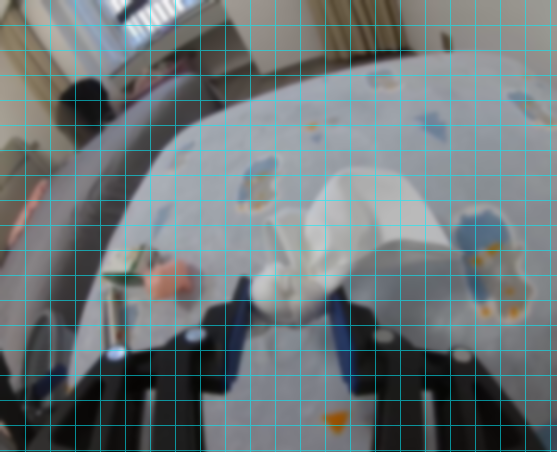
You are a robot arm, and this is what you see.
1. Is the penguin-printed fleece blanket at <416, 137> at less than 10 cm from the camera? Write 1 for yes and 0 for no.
0
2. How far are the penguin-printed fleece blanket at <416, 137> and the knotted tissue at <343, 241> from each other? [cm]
18.8 cm.
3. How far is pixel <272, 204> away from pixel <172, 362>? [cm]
20.1 cm.
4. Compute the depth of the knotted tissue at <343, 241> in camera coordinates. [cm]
10.6 cm.
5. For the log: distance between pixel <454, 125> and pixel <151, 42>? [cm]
249.8 cm.
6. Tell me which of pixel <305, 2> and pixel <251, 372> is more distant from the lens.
Pixel <305, 2>.
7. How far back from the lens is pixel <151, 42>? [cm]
171.5 cm.
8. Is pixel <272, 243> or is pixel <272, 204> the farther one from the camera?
Pixel <272, 204>.
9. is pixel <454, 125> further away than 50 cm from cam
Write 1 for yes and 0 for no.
0
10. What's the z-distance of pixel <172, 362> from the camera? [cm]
6.3 cm.
